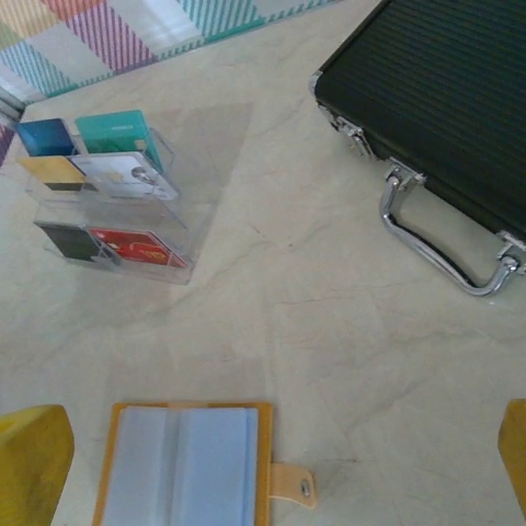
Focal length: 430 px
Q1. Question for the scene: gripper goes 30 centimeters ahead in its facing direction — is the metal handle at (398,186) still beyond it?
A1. no

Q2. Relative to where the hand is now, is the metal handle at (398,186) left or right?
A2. right

